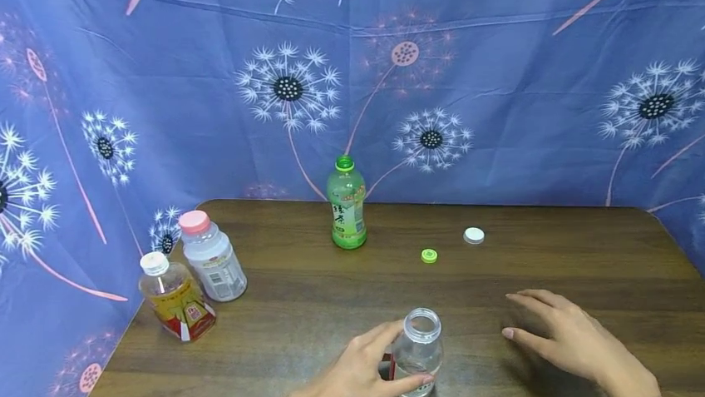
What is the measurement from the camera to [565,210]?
0.810 m

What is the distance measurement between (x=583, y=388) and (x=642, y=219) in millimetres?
462

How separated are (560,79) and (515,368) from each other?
1.630ft

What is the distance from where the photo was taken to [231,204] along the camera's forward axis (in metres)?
0.870

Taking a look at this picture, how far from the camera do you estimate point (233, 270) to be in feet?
2.015

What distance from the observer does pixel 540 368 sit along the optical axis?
21.32 inches

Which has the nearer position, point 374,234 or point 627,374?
point 627,374

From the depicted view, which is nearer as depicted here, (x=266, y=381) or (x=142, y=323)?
(x=266, y=381)

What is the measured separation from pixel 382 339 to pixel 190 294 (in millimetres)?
284

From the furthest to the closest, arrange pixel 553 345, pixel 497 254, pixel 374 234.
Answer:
pixel 374 234 → pixel 497 254 → pixel 553 345

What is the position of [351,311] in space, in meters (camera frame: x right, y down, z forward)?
(-0.001, 0.206, 0.621)

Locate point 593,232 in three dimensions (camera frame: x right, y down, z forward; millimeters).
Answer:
(485, 76, 758)

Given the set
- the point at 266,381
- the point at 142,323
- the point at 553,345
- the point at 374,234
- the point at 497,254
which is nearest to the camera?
the point at 553,345

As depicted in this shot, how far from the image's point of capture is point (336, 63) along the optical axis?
0.626m

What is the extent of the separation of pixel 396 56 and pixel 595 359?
51.3cm

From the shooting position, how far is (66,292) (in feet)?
1.621

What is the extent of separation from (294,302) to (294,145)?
32.3 centimetres

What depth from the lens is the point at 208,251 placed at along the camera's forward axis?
56.5cm

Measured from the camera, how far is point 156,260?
0.498 metres

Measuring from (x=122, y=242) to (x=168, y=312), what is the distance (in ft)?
0.584

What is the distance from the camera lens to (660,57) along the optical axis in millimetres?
587

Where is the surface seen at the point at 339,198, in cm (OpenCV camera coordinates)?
(-2.2, 0.1, 65.1)

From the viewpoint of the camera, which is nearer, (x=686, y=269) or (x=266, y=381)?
(x=266, y=381)
